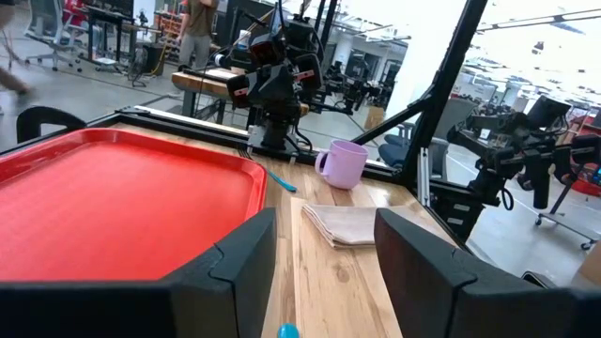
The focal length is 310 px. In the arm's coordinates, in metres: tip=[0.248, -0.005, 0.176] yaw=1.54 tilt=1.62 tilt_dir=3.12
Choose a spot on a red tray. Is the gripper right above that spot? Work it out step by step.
Red tray: at (122, 200)
Where the gripper would land: below the image
Error right in the image ≈ -0.227 m
Error up in the image ≈ 0.291 m
Image right, in the arm's axes = (cos(yaw), sin(yaw)) = (cos(1.54), sin(1.54)) = (0.031, 1.000)
Image up, in the arm's axes = (-sin(yaw), cos(yaw)) = (-1.000, 0.031)
Move = error right × image right + error up × image up = -0.227 × (0.031, 1.000) + 0.291 × (-1.000, 0.031) = (-0.298, -0.218) m
Target = tip + move = (0.248, -0.005) + (-0.298, -0.218) = (-0.050, -0.223) m
Length of the move = √((-0.298)² + (-0.218)²) = 0.369 m
Lined up (within 0.02 m)? 0.369 ≥ 0.02, so no
